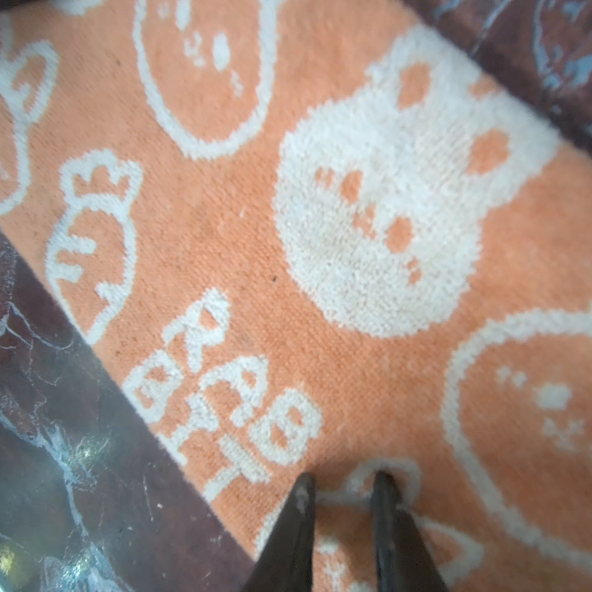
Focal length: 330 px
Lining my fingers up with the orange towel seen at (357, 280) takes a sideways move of 0.005 meters to the right.
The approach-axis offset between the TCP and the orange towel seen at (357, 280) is 0.013 meters.
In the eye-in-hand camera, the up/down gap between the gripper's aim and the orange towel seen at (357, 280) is 0.054 meters up.
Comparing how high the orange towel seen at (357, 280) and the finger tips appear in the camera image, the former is higher.
